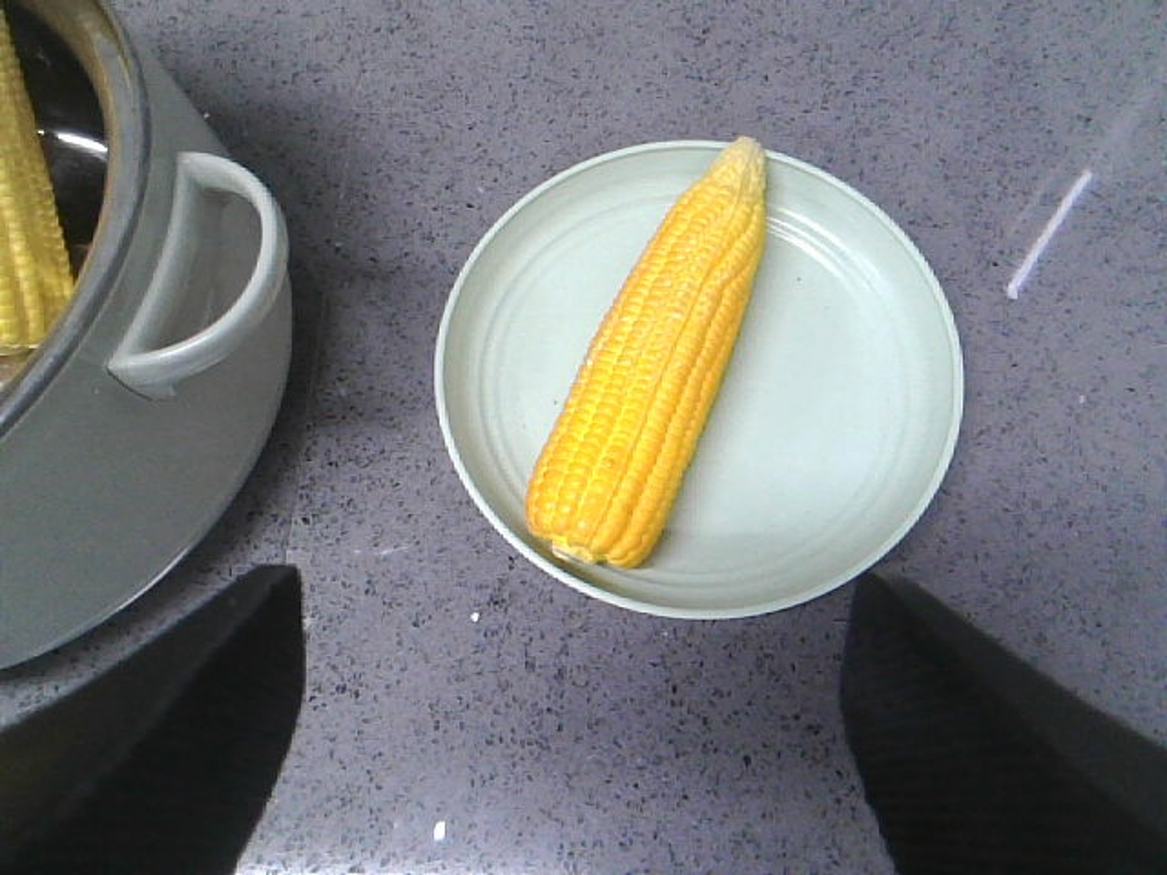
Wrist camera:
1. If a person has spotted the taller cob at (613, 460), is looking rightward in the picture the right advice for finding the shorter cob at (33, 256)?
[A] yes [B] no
[B] no
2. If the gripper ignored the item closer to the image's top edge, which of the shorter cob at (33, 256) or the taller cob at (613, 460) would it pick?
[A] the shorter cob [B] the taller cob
[B] the taller cob
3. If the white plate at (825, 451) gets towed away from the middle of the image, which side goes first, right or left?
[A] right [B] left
[A] right
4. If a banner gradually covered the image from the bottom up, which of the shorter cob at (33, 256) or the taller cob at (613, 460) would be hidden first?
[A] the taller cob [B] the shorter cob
[A] the taller cob
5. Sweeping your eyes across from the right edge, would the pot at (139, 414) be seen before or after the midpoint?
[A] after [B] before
[A] after
